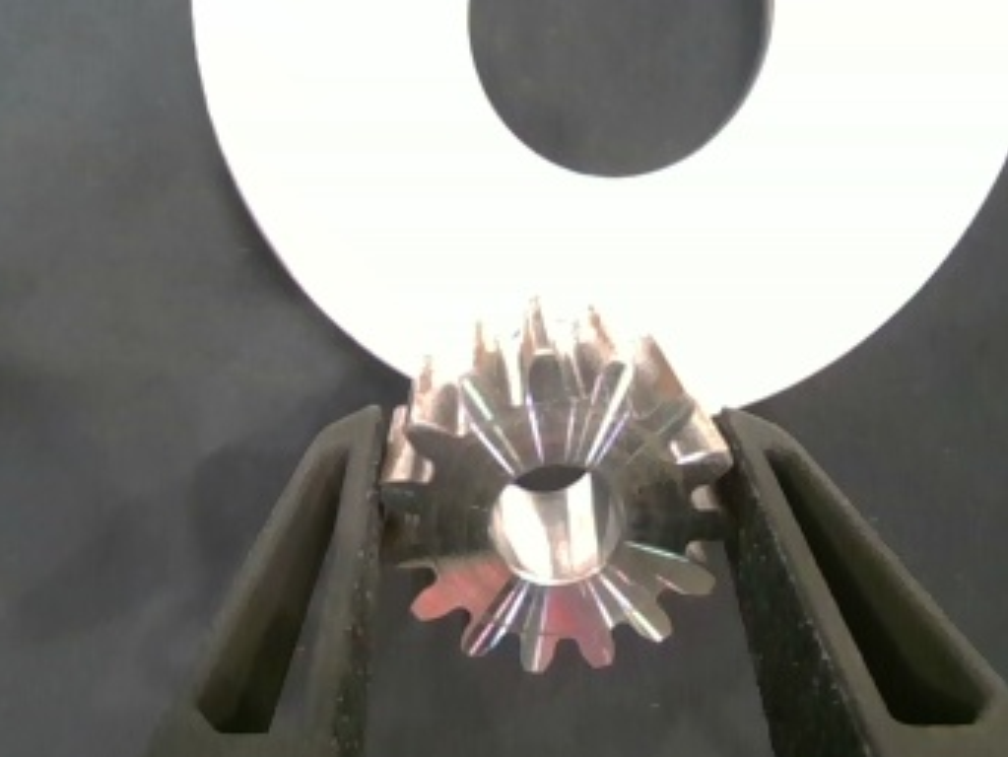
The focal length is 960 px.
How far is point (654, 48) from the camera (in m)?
0.16
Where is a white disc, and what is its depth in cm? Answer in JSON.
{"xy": [758, 249], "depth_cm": 16.2}
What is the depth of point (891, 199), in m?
0.16
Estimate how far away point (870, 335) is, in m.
0.17
